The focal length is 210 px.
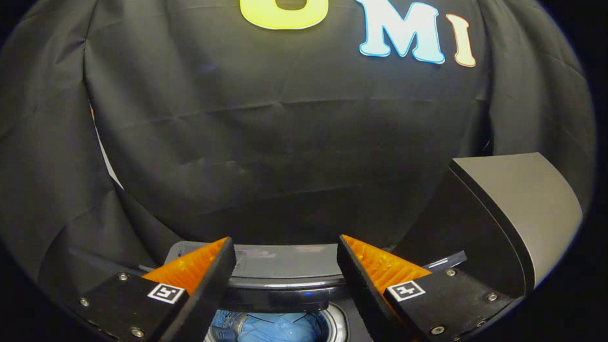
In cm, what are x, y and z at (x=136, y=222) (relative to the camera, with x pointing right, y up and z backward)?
(-56.3, -21.8, -54.2)

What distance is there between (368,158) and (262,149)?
385mm

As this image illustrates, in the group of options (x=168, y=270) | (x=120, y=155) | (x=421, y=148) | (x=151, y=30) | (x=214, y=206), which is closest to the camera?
(x=168, y=270)

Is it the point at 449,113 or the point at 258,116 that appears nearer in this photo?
the point at 258,116

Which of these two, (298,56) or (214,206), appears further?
(214,206)

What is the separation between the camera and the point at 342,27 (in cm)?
51.3

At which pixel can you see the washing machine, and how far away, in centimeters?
(284, 266), 32.5 centimeters

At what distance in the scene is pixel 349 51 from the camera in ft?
1.829

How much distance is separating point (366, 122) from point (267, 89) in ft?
1.150

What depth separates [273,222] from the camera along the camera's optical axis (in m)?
0.805

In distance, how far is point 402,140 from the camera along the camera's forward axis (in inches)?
29.45

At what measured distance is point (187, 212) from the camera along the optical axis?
66.0cm

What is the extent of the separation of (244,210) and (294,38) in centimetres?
67.7

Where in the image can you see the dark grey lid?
[508,214]

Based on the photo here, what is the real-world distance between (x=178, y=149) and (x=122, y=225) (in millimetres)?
351

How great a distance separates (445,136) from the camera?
0.785 metres

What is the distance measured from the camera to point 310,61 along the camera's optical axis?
21.85 inches

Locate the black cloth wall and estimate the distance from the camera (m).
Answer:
(271, 127), 0.628 m

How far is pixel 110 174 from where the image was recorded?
0.442 metres

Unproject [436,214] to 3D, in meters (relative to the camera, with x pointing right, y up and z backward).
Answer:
(0.198, -0.078, -0.266)
